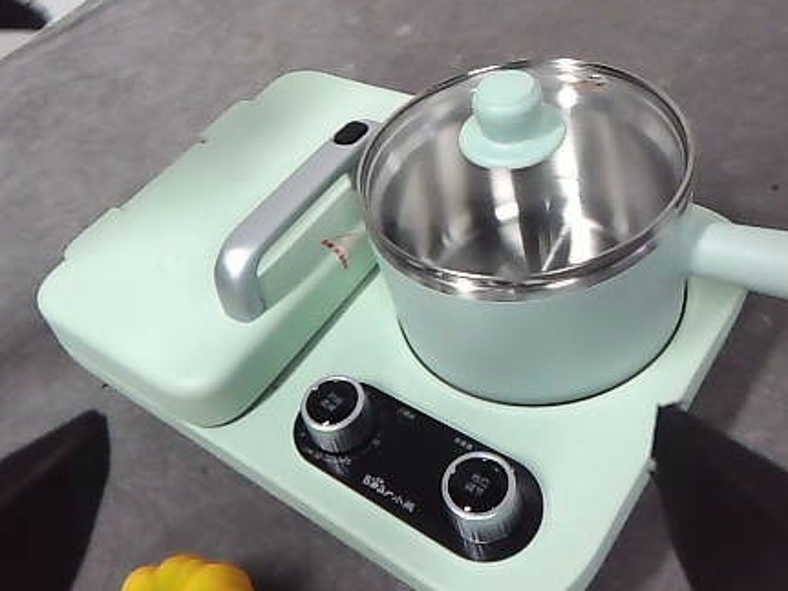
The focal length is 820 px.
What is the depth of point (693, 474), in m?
0.106
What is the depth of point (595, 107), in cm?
40.8
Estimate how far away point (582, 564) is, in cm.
34.5
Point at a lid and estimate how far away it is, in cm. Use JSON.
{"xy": [531, 176], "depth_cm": 39.8}
